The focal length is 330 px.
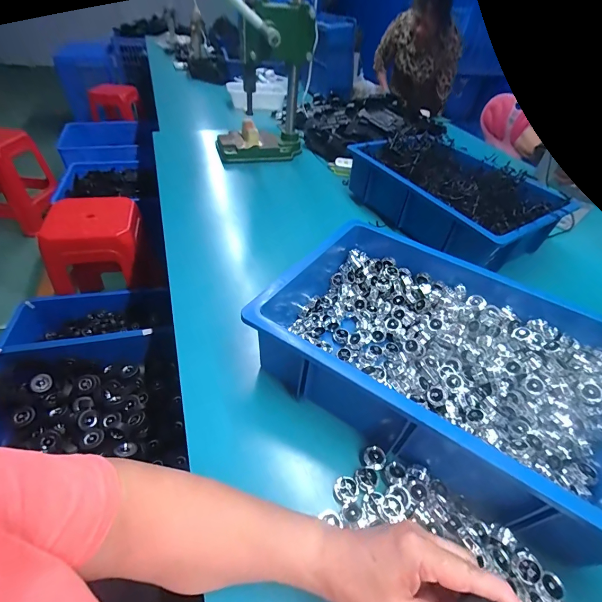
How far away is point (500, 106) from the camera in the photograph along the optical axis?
1.949 metres

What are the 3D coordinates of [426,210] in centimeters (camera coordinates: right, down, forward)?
(27.4, -19.8, 72.5)

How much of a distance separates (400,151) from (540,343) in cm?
61.1

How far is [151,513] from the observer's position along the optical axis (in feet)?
0.922

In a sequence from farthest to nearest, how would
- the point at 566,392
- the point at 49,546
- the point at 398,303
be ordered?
the point at 398,303 → the point at 566,392 → the point at 49,546

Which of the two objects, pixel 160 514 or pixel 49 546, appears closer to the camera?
pixel 49 546

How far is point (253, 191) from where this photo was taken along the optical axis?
114.8cm

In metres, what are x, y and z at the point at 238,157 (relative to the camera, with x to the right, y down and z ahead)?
(-0.203, -0.468, 1.083)

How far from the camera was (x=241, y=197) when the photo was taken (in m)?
1.164

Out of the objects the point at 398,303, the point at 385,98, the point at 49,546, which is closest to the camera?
the point at 49,546

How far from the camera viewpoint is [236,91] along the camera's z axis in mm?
1705

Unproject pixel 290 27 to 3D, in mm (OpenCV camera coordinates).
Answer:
(-30, -757, 921)

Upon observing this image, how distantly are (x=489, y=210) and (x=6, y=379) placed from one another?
3.429 feet

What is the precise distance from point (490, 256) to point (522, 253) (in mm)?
176

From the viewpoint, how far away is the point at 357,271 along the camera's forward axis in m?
0.575

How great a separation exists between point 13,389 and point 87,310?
2.471 feet

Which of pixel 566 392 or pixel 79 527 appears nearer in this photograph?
pixel 79 527

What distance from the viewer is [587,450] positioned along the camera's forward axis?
39.0 cm

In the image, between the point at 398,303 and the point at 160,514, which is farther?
the point at 398,303

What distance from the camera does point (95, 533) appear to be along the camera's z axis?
251mm

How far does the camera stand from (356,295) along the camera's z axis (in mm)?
568

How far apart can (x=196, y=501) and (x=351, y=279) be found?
0.394 meters

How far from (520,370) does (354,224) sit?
0.337 metres
